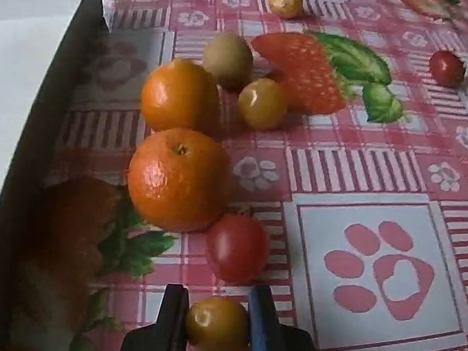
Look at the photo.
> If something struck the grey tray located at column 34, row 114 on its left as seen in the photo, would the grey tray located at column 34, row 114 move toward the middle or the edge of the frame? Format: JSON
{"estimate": "the middle"}
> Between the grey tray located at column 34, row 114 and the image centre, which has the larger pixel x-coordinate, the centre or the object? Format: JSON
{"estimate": "the centre"}
